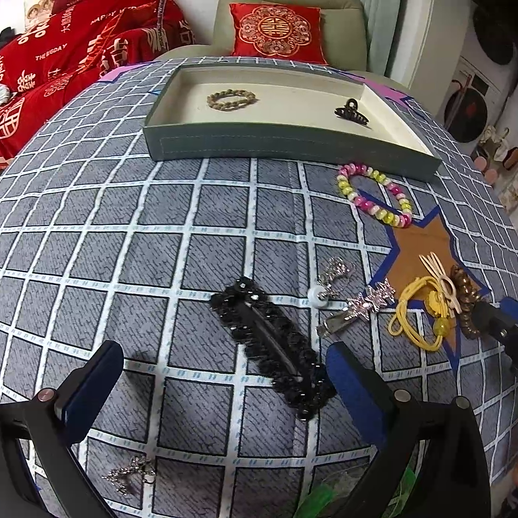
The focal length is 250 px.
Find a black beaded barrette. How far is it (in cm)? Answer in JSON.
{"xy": [273, 347], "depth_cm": 11.5}
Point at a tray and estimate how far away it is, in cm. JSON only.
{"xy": [285, 140], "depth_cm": 17.1}
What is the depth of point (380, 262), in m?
0.143
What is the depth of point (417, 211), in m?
0.167
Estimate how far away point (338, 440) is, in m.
0.095
